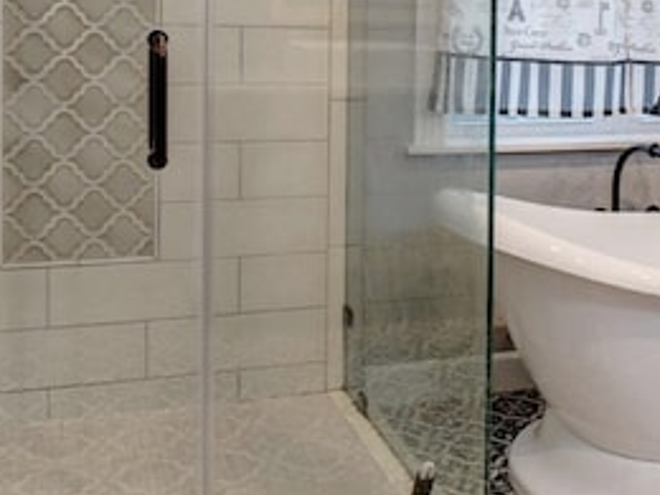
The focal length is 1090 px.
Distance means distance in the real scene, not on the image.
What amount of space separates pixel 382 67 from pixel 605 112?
1011 millimetres

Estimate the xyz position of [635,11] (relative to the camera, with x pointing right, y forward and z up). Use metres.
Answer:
(1.00, 3.45, 0.77)

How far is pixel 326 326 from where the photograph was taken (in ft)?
9.74

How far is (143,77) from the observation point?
9.46ft

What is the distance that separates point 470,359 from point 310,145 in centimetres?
80

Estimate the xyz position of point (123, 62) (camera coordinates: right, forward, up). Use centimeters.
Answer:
(-54, 288, 49)

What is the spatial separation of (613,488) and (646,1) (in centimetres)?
166

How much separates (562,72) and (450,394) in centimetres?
135

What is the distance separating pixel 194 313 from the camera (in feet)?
8.73

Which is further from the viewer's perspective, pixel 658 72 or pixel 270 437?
pixel 658 72

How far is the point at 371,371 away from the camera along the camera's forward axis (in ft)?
9.39

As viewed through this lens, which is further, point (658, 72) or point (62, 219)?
point (658, 72)

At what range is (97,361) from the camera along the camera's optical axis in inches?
116

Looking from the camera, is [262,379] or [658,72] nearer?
[262,379]

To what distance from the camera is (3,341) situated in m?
2.91

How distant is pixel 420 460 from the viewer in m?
2.51

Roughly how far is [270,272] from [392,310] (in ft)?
1.09

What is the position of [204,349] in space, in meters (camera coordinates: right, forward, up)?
(-0.28, 2.53, -0.22)

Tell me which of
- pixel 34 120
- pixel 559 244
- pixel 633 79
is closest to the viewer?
pixel 559 244

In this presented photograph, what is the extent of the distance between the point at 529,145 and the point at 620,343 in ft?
3.62

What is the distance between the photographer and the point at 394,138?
284cm

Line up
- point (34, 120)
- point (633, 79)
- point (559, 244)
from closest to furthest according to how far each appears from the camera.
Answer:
point (559, 244)
point (34, 120)
point (633, 79)

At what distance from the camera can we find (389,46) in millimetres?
2811
